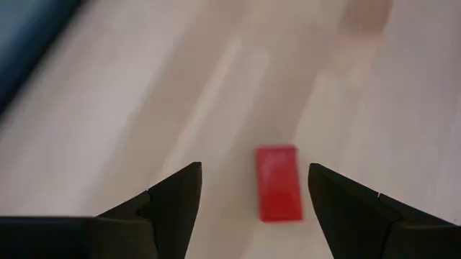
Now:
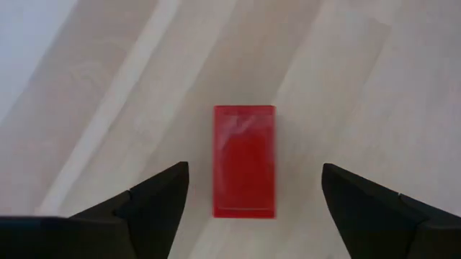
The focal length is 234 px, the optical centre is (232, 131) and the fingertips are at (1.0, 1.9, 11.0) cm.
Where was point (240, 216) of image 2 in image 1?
[279, 221]
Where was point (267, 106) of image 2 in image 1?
[290, 148]
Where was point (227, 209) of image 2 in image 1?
[270, 217]
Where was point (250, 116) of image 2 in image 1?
[280, 156]
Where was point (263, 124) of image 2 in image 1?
[289, 160]
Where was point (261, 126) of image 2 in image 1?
[287, 162]
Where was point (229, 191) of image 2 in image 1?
[270, 204]
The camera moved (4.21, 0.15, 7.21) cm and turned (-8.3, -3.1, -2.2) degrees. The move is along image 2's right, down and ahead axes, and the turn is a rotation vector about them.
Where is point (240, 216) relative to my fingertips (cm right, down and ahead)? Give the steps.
Same point in image 1: (279, 221)
Lens distortion: small
With the camera's turn undone = (279, 221) rotated by (8.3, 3.1, 2.2) degrees = (287, 187)
Shift in x = 287 - 240 = 47 px
Pixels from centre = 287 - 232 = 55 px
Depth = (focal length * move right - pixels from centre * move ahead) / shift = (234 * 4.21 - 55 * 7.21) / 47 = (985.14 - 396.55) / 47 = 588.59 / 47 = 12.5 cm
Right of the camera = (x - centre x) * depth / focal length = (240 - 232) * 12.5 / 234 = 0.4 cm
Down from the camera = (y - centre y) * depth / focal length = (216 - 131) * 12.5 / 234 = 4.5 cm
From the fingertips = (right, down, depth) - fingertips = (0.4, 4.5, 12.5) - (1.0, 1.9, 11.0) = (-0.6, 2.6, 1.5) cm
Between the fingers? no
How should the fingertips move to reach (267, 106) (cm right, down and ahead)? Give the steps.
Same point in image 1: (290, 148)
Lens distortion: small
With the camera's turn undone = (290, 148) rotated by (8.3, 3.1, 2.2) degrees = (304, 117)
Shift in x = 304 - 267 = 37 px
Pixels from centre = 304 - 232 = 72 px
Depth = (focal length * move right - pixels from centre * move ahead) / shift = (234 * 4.21 - 72 * 7.21) / 37 = (985.14 - 519.12) / 37 = 466.02 / 37 = 12.6 cm
Right of the camera = (x - centre x) * depth / focal length = (267 - 232) * 12.6 / 234 = 1.9 cm
Down from the camera = (y - centre y) * depth / focal length = (106 - 131) * 12.6 / 234 = -1.3 cm
From the fingertips = (right, down, depth) - fingertips = (1.9, -1.3, 12.6) - (1.0, 1.9, 11.0) = (0.9, -3.2, 1.6) cm
Between the fingers? no
